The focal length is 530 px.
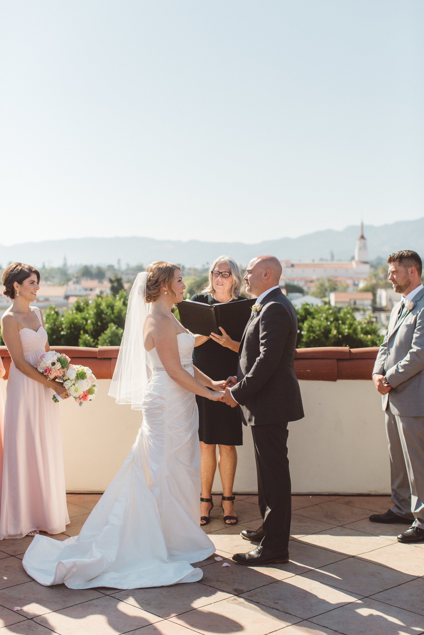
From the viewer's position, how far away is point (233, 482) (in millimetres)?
4145

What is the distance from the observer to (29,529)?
387cm

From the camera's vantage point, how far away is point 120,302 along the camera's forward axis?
54.2 ft

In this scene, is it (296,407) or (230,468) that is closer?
(296,407)

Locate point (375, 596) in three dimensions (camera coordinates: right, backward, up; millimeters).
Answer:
(864, -2811, -1475)

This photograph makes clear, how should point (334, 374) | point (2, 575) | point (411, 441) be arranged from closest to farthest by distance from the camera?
point (2, 575) → point (411, 441) → point (334, 374)

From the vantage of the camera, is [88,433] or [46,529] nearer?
[46,529]

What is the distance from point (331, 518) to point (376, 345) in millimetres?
11455

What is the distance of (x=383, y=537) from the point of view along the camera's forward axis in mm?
3674

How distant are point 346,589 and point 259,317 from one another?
162 centimetres

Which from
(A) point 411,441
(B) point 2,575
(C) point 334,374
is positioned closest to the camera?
(B) point 2,575

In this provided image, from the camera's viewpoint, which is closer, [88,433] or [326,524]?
[326,524]

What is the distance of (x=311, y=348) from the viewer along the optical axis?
4.55 metres

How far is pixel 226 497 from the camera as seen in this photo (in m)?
4.06

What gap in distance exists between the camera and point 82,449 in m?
4.66

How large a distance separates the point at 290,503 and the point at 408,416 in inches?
41.8

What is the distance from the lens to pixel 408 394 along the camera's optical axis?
371 cm

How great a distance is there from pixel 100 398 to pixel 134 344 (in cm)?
114

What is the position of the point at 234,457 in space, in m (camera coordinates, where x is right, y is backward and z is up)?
(0.18, -4.13, -1.09)

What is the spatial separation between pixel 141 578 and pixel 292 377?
1.47m

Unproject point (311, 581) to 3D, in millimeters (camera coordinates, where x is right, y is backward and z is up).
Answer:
(560, -3008, -1493)

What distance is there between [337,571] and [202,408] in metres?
1.52

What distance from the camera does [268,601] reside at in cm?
277
